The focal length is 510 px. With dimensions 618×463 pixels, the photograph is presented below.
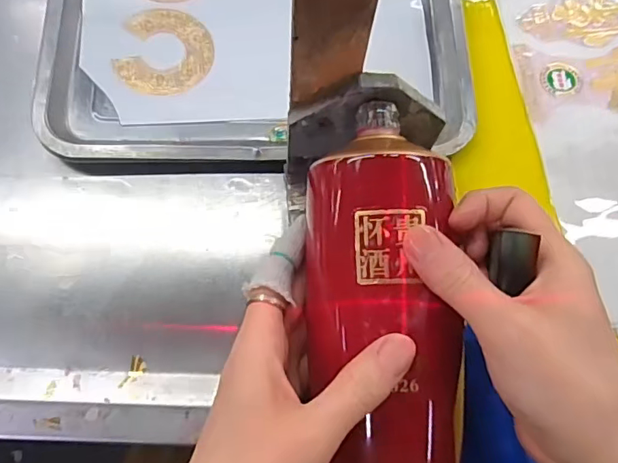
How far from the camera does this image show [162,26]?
0.43 meters

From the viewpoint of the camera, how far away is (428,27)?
17.27 inches

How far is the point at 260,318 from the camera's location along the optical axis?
0.26 m

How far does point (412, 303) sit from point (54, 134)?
11.90 inches

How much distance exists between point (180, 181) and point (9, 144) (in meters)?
0.15

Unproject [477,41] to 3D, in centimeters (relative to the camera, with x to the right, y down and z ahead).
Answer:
(15.2, -17.1, 45.2)

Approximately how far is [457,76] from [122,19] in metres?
0.29

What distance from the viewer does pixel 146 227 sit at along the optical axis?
14.99 inches

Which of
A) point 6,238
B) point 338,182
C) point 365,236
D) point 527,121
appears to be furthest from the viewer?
point 527,121

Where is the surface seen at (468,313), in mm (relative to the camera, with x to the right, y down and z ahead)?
(69, 35, 227)

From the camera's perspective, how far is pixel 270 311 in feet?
0.85

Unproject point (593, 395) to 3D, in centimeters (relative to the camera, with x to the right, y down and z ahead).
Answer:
(11.0, 6.3, 20.7)

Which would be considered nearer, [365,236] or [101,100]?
[365,236]

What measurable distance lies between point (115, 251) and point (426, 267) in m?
0.24

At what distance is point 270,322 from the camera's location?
25.3 centimetres

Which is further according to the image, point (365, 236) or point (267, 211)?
point (267, 211)

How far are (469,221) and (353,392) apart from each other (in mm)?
101

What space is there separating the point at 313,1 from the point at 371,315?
0.488ft

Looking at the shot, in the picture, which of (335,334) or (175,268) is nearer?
(335,334)

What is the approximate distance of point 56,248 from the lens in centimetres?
37.2

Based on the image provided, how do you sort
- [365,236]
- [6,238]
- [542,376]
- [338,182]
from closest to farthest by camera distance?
[542,376], [365,236], [338,182], [6,238]

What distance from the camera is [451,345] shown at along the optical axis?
0.853 feet

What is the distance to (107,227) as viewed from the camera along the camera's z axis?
37.8cm
